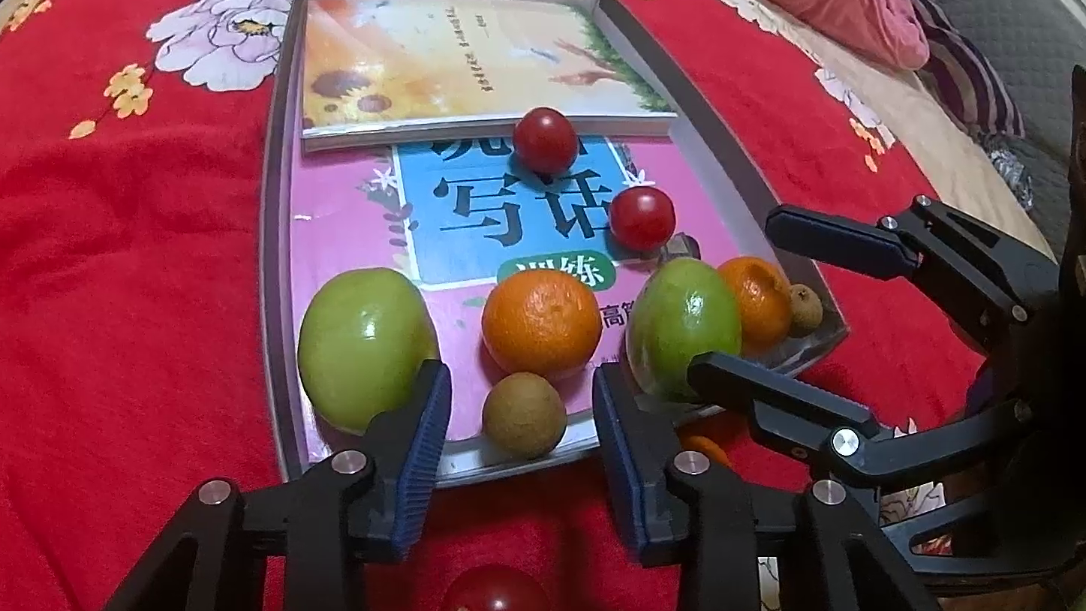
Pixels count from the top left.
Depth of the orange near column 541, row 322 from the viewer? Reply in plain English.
It's about 13.9 cm away.

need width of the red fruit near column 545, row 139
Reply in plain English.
I'd say 3.0 cm.

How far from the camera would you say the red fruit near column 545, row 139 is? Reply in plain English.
It's 19.8 cm away.

